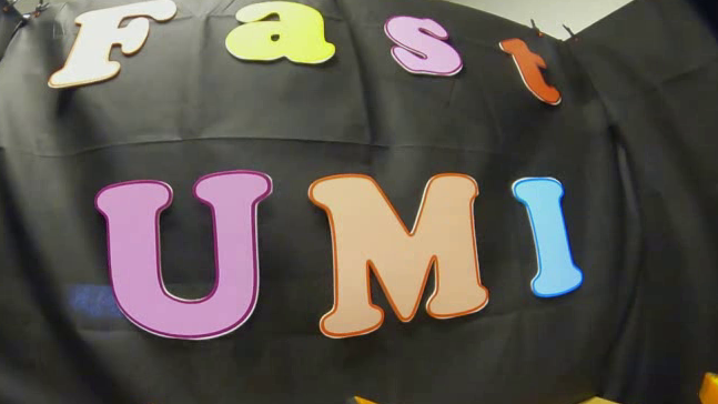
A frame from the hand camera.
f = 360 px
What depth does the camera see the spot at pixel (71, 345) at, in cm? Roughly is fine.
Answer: Roughly 44 centimetres.
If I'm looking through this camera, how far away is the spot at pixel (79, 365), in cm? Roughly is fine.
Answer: I'd estimate 43 centimetres.
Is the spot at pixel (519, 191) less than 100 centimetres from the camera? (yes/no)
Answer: Yes.
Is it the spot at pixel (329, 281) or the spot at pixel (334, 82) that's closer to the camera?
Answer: Pretty sure it's the spot at pixel (329, 281).
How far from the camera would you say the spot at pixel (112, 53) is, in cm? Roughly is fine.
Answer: 64 centimetres from the camera.
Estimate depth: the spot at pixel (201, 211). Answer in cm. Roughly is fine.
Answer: 58 centimetres or so.
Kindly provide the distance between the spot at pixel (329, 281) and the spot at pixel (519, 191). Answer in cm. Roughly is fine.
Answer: About 46 centimetres.
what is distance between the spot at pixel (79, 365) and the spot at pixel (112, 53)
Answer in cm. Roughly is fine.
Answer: Just about 81 centimetres.
